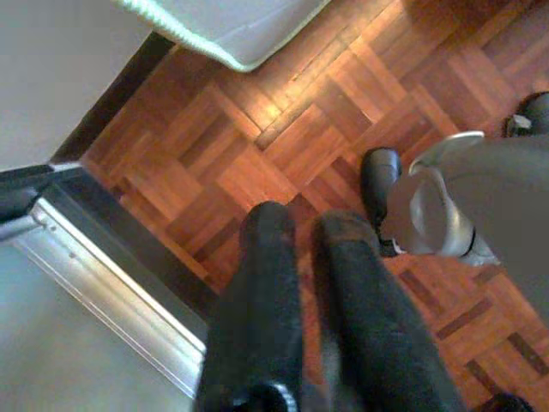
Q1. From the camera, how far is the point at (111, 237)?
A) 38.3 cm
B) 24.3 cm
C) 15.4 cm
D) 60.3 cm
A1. D

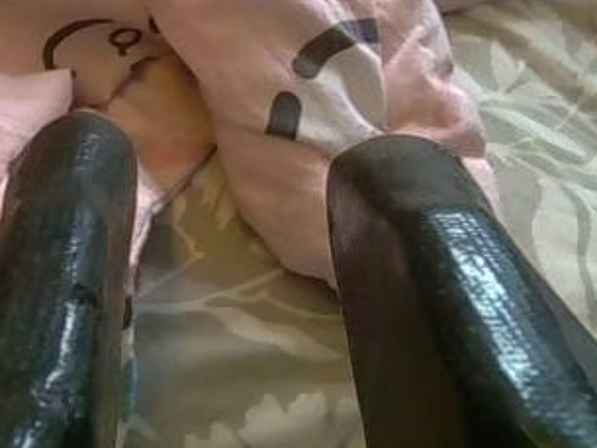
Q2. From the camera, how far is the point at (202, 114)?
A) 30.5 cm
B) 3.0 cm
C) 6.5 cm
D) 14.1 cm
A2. A

